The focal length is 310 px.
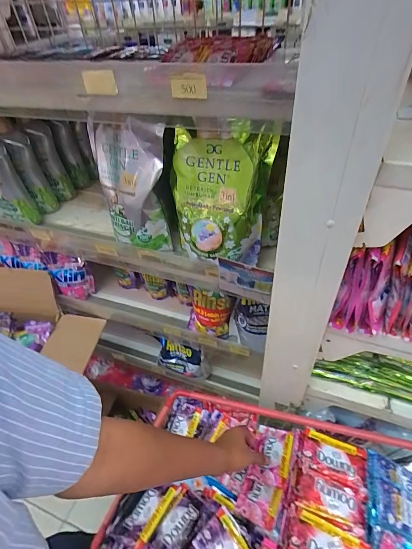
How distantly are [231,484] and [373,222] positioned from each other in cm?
53.6

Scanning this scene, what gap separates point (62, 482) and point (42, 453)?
0.04m

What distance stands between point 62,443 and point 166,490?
0.38 meters

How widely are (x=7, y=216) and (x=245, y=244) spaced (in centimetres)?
58.1

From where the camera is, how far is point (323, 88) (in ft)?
0.96

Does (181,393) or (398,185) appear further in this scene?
(181,393)

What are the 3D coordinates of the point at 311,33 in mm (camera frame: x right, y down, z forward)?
(89, -202, 262)

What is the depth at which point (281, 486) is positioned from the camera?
0.56 metres

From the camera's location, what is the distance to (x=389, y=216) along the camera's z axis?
1.128 ft

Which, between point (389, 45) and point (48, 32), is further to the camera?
point (48, 32)

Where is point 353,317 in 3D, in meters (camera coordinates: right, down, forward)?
(0.212, 0.062, 0.449)

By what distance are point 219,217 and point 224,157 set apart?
9.4cm

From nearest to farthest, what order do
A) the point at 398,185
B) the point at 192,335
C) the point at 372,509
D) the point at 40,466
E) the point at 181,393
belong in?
the point at 40,466 → the point at 398,185 → the point at 372,509 → the point at 181,393 → the point at 192,335

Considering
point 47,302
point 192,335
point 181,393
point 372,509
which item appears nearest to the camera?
point 372,509

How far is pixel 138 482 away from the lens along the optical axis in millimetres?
376

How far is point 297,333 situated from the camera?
544 millimetres

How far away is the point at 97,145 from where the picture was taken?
23.84 inches

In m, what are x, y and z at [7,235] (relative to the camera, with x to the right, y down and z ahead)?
(-0.486, -0.096, 0.767)

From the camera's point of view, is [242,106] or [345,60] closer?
[345,60]

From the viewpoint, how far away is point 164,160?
0.55 m

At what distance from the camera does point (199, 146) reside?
50.8 cm

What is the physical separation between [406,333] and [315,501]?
0.31 metres

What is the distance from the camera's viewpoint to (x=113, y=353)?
1.09m
